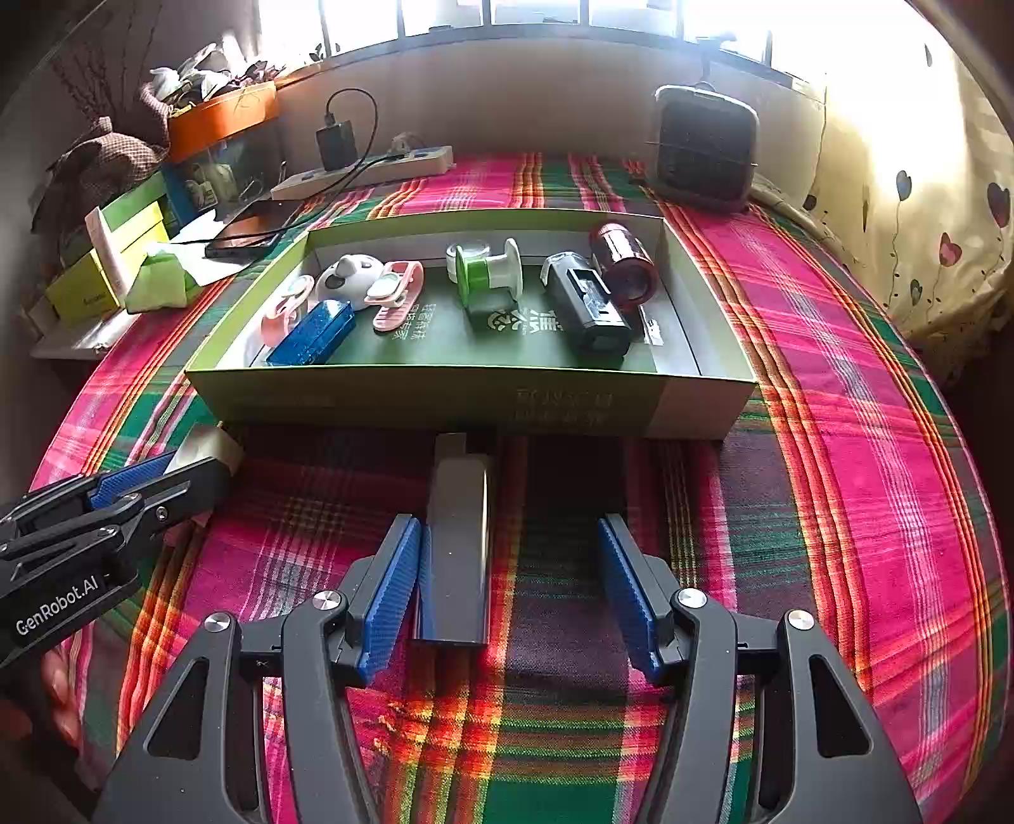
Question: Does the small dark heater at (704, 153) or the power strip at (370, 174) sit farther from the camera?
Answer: power strip

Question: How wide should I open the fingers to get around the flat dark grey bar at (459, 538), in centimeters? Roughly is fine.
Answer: 2

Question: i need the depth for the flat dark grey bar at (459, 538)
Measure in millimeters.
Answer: 116

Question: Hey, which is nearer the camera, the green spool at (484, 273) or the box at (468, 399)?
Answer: box

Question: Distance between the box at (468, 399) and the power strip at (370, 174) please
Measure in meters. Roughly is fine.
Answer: 0.43

